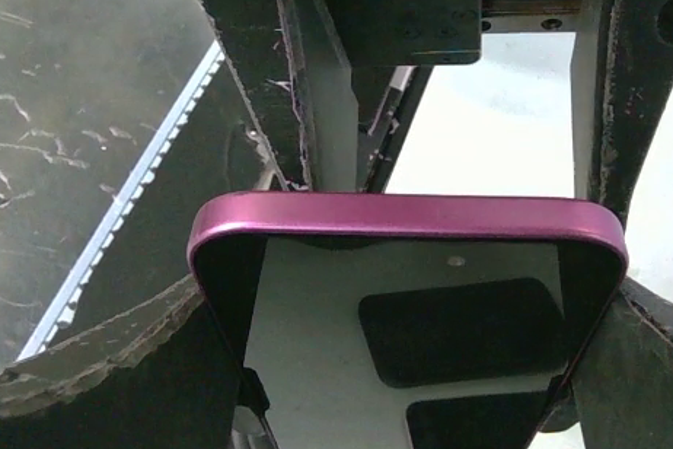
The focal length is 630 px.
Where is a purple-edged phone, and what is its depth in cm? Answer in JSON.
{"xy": [410, 305], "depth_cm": 10.6}
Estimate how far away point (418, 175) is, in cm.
40.9
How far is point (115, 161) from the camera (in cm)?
36.8
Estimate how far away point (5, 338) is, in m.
0.315
